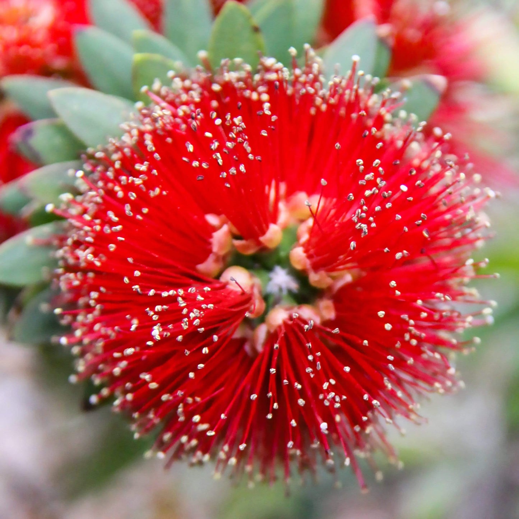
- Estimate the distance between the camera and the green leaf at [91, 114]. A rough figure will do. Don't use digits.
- Fourteen centimetres.
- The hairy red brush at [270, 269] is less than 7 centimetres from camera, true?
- No.
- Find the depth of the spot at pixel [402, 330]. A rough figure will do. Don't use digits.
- Thirteen centimetres.
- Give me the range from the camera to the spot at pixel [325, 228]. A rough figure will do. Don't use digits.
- Thirteen centimetres.
